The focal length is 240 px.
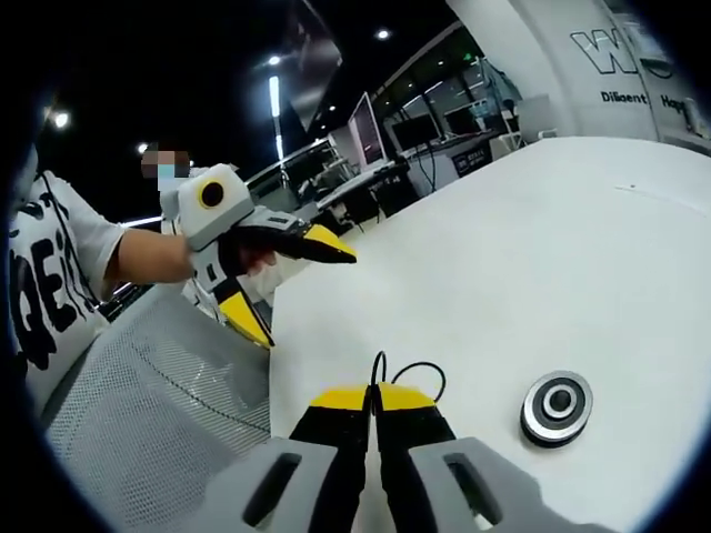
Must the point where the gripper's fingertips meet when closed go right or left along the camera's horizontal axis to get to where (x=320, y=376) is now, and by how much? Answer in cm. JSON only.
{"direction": "left", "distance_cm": 4.8}

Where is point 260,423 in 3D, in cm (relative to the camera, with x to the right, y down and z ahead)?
(-10.9, 15.7, 19.0)

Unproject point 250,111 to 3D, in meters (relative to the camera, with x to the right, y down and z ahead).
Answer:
(-1.717, -2.412, 2.605)

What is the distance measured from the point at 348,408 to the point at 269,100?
3.856 meters

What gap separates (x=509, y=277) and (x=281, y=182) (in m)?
4.687

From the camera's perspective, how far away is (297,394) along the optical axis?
8.01 inches

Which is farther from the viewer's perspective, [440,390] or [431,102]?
[431,102]

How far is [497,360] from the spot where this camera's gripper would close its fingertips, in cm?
9.1

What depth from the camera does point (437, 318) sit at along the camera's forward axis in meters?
0.210

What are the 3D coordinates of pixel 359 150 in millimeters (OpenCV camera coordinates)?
(-23, -481, 841)

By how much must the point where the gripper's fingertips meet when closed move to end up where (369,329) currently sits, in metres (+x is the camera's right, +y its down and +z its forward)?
(0.001, -0.001, 0.120)

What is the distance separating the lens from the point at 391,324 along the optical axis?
0.234m

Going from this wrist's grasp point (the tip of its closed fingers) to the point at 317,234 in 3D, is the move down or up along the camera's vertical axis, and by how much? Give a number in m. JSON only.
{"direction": "up", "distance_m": 0.093}

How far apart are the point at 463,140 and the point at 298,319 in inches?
89.56

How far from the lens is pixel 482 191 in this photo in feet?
1.447

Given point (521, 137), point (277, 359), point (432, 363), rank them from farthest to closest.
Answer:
point (521, 137)
point (277, 359)
point (432, 363)

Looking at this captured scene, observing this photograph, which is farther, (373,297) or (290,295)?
(290,295)

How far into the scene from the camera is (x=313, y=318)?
32.3 centimetres

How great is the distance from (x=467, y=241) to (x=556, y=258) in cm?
13.5

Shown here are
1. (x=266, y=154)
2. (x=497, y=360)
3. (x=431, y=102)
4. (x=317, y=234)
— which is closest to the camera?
(x=497, y=360)

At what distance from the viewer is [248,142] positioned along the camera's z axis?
338.3 cm

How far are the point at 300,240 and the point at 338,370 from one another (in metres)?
0.126

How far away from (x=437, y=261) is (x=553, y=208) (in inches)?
8.02

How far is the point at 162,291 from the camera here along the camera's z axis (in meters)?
0.223

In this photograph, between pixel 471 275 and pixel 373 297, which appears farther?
pixel 373 297

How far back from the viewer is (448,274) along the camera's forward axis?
25.9cm

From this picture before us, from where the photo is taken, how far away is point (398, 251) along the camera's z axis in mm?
383
